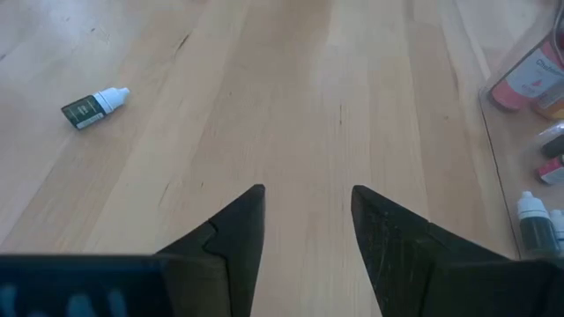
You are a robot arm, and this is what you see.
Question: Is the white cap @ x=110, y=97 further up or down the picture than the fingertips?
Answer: Up

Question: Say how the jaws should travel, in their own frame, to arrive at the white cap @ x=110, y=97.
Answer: Left by 14.3 centimeters, up by 2.3 centimeters and forward by 12.7 centimeters

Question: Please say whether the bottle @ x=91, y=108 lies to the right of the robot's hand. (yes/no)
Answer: No

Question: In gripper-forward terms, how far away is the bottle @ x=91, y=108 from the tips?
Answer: 11.6 centimeters

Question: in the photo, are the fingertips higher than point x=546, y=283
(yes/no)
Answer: Yes

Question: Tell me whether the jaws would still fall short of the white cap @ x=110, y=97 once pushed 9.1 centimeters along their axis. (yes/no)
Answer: Yes

